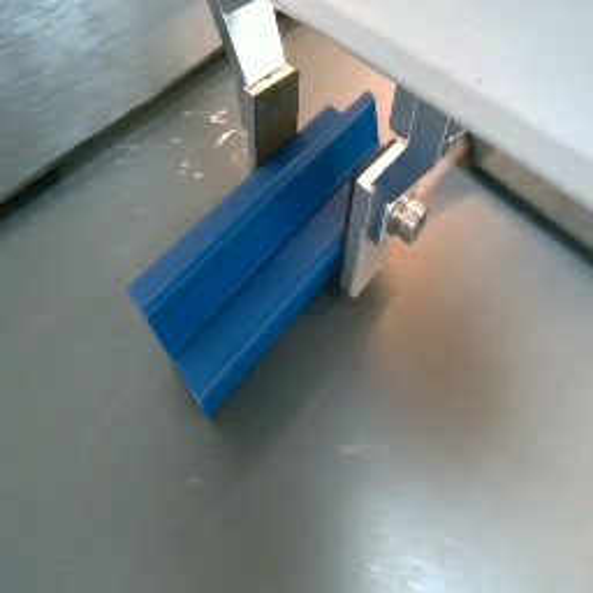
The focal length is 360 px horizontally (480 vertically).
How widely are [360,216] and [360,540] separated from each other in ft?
0.257

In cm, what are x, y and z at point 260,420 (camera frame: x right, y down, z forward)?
(-1.0, 3.3, 13.2)

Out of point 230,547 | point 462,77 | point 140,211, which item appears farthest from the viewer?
point 140,211

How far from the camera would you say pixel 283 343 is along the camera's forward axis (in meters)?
0.144

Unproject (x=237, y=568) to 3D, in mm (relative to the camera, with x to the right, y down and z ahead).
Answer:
(-16, 63, 112)

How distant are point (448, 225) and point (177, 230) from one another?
126mm

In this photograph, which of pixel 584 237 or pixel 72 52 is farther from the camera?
pixel 72 52

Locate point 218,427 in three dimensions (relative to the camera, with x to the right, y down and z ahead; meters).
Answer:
(-0.026, 0.035, 0.131)

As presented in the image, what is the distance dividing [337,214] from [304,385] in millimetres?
53

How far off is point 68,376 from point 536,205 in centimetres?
20.5

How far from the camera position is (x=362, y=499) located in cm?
11.9

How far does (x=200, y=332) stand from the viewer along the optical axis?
0.128 m

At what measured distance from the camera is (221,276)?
0.129m

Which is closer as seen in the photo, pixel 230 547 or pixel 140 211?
pixel 230 547

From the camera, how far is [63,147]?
0.605ft

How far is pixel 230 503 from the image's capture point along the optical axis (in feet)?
0.394

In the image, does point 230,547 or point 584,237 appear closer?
point 230,547

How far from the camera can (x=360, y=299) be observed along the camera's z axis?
0.496ft

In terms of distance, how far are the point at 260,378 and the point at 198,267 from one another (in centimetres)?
4.0

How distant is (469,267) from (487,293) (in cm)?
1.1

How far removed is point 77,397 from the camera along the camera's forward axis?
0.454 ft

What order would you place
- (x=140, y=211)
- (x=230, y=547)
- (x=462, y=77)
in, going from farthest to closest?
(x=140, y=211)
(x=230, y=547)
(x=462, y=77)

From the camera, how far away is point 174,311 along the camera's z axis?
0.398 ft
